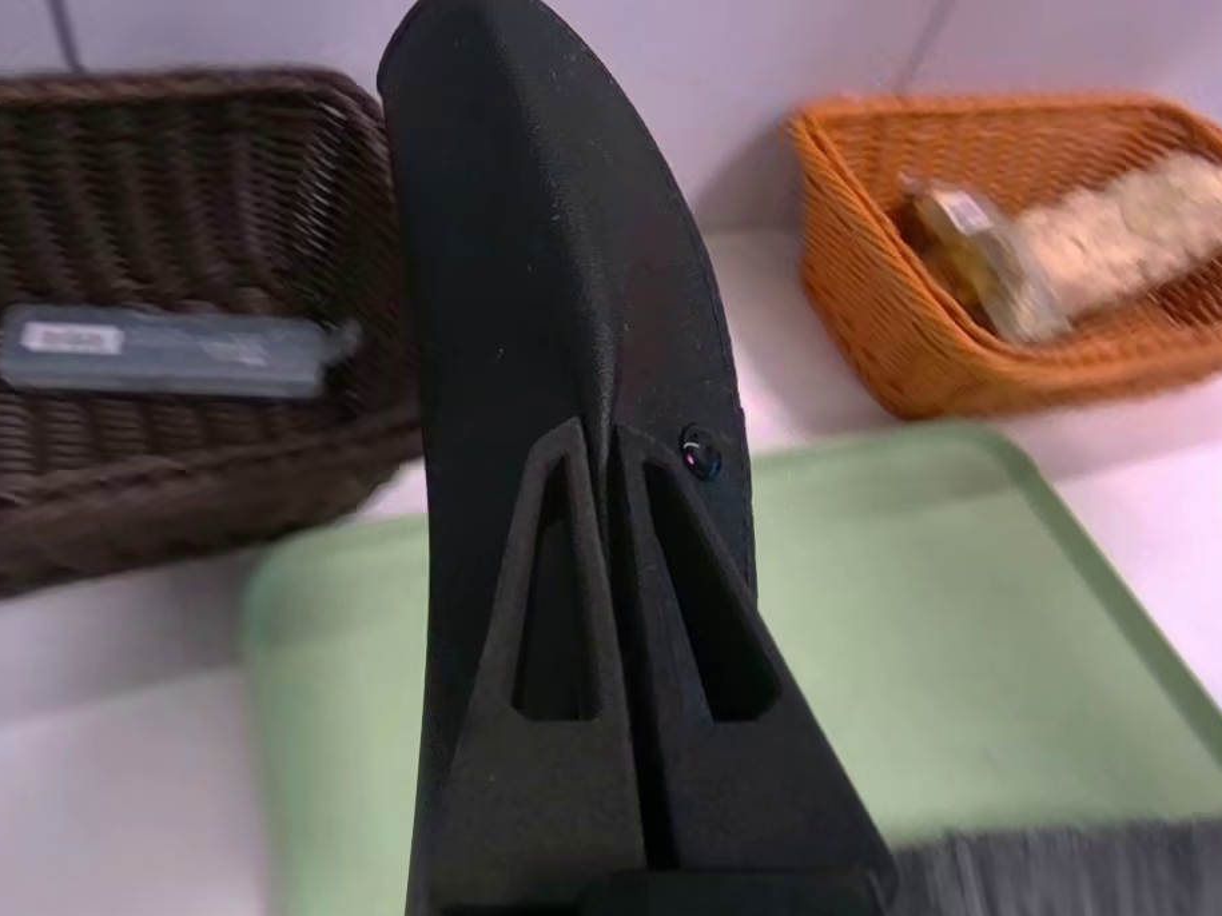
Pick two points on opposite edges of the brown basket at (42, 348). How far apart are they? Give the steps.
Actual span ~ 18.7 cm
Endpoints: (38, 77), (47, 586)
Apparent span = sqrt((47 - 38)**2 + (586 - 77)**2) = 509 px
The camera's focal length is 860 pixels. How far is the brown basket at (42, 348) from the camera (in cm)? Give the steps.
Depth = focal length * actual span / apparent span = 860 * 18.7 / 509 = 31.6 cm
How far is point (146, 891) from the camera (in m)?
0.27
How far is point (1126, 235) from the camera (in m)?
0.49
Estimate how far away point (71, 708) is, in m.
0.30
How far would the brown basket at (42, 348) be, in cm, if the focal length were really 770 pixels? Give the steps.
Depth = focal length * actual span / apparent span = 770 * 18.7 / 509 = 28.3 cm
